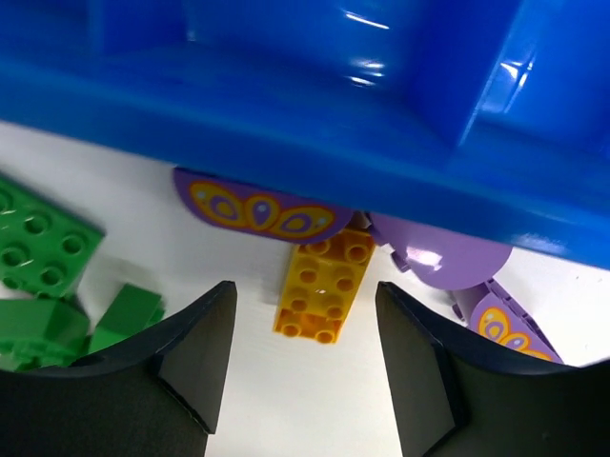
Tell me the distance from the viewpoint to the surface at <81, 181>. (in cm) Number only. 15.7
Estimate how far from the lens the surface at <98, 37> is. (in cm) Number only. 7.5
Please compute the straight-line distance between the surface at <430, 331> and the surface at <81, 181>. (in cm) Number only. 15.0
